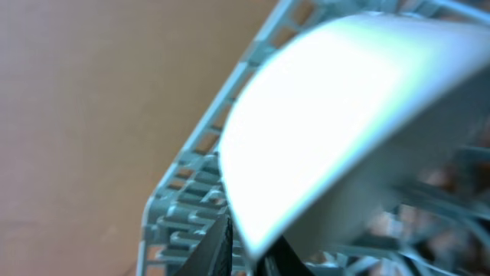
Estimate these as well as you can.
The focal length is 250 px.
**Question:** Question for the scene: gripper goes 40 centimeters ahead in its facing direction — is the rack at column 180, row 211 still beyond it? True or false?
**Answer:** False.

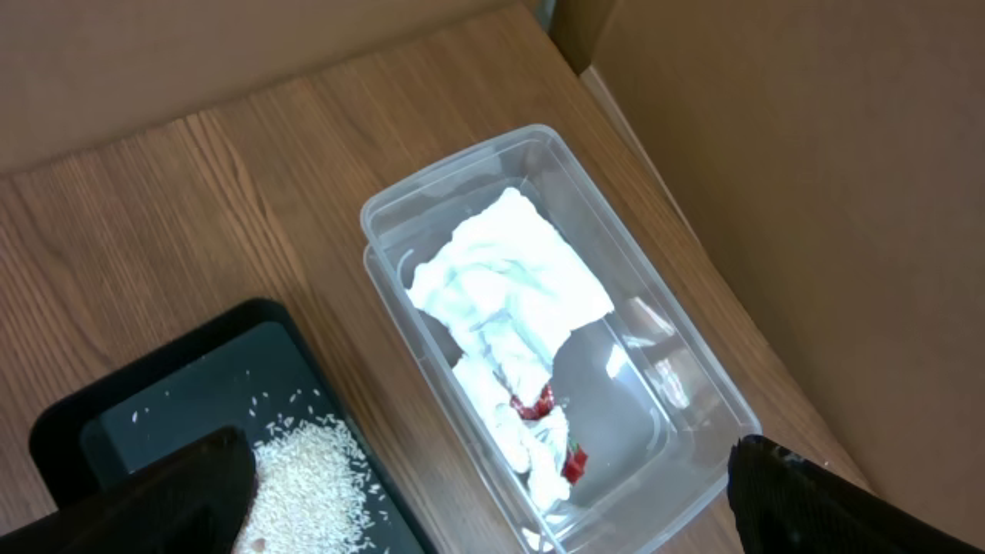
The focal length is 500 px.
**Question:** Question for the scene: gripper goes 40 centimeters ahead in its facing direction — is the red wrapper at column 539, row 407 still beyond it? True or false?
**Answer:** False.

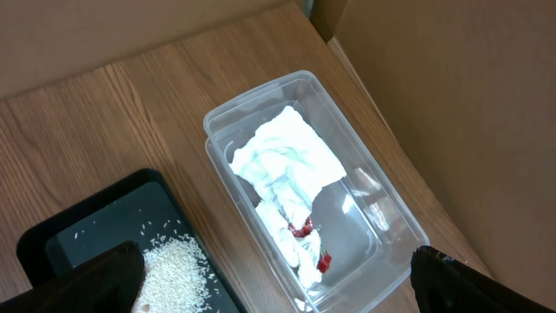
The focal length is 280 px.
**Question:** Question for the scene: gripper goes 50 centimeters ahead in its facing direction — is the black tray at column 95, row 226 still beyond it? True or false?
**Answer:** False.

